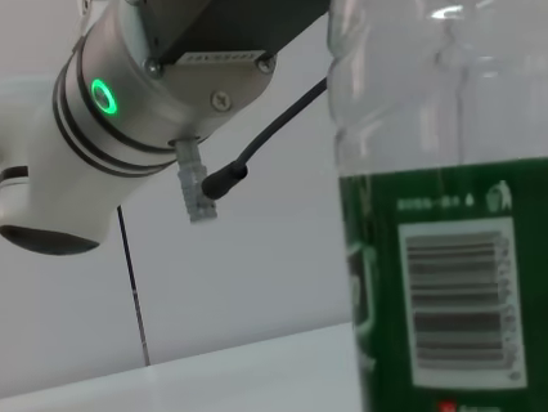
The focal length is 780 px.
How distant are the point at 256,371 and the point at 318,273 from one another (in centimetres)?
13.6

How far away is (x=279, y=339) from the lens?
2.592 feet

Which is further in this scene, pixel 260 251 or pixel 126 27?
pixel 260 251

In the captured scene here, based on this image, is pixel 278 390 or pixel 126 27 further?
pixel 278 390

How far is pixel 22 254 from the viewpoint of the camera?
2.418 feet

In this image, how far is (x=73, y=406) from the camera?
693mm

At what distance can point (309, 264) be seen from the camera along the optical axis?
80.0cm

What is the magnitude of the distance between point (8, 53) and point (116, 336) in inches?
10.94

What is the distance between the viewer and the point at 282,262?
793mm

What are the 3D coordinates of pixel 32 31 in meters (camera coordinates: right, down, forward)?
(-0.209, -0.151, 0.706)

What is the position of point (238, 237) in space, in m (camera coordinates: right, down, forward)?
(-0.035, 0.032, 0.780)

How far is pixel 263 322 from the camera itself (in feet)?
2.623

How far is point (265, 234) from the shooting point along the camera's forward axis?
2.575 ft

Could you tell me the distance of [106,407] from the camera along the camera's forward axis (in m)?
0.680

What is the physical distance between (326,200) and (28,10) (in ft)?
1.057

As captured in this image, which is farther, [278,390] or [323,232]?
[323,232]

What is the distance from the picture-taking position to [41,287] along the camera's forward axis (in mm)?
746

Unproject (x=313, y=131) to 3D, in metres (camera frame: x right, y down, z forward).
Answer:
(0.039, -0.074, 0.777)

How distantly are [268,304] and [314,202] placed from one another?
11.5 centimetres

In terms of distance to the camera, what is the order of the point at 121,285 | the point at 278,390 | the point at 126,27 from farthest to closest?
the point at 121,285, the point at 278,390, the point at 126,27

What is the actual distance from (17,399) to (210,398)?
0.623 feet

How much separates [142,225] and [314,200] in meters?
0.172

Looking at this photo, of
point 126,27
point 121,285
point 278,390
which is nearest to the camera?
point 126,27
